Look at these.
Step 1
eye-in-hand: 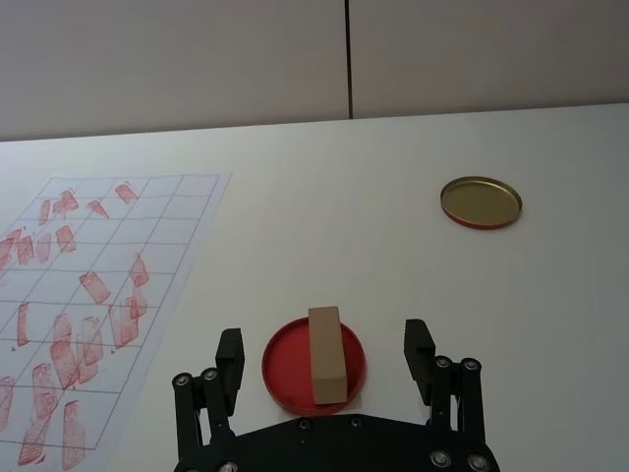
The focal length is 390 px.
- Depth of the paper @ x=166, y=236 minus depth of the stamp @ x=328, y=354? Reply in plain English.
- The extra depth of the paper @ x=166, y=236 over the stamp @ x=328, y=354 is 135 millimetres.
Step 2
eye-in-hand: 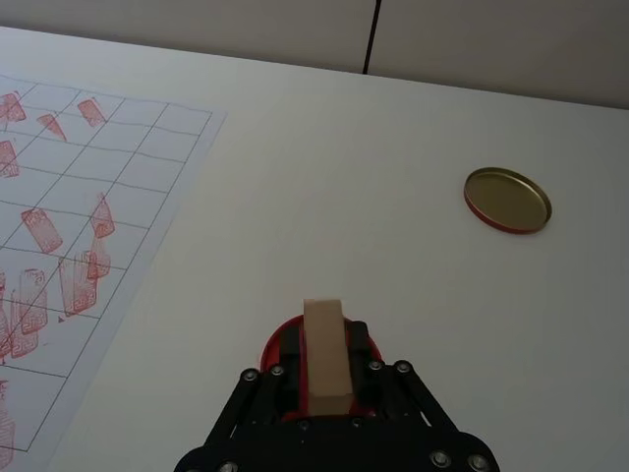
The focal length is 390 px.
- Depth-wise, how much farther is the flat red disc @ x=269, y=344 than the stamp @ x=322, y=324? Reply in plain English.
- Seen from the camera, the flat red disc @ x=269, y=344 lies further off than the stamp @ x=322, y=324 by about 41 millimetres.
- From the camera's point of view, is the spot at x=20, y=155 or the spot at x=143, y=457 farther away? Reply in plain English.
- Ranking the spot at x=143, y=457 and the spot at x=20, y=155 by depth, the farther comes out as the spot at x=20, y=155.
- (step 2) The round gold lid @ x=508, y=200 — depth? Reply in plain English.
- The z-distance from the camera to the round gold lid @ x=508, y=200 is 302 millimetres.
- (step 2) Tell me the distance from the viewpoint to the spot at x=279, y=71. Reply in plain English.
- In camera coordinates, the spot at x=279, y=71 has a depth of 374 millimetres.
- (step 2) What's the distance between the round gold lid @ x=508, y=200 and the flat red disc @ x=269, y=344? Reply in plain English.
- The distance separating the round gold lid @ x=508, y=200 and the flat red disc @ x=269, y=344 is roughly 218 millimetres.
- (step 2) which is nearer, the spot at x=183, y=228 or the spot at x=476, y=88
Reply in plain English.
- Between the spot at x=183, y=228 and the spot at x=476, y=88, the one more in the foreground is the spot at x=183, y=228.
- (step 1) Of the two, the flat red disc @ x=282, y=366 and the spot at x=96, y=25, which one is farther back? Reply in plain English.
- When the flat red disc @ x=282, y=366 and the spot at x=96, y=25 are compared by camera distance, the farther is the spot at x=96, y=25.
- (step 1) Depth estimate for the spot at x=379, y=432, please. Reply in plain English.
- From where the picture was taken, the spot at x=379, y=432 is about 115 millimetres away.
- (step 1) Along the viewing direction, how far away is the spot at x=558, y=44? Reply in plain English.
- In camera coordinates, the spot at x=558, y=44 has a depth of 386 millimetres.
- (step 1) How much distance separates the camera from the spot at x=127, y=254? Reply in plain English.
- By my estimate, the spot at x=127, y=254 is 334 millimetres from the camera.
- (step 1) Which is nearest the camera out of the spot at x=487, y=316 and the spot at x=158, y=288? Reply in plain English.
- Between the spot at x=487, y=316 and the spot at x=158, y=288, the one that comes first in depth is the spot at x=487, y=316.
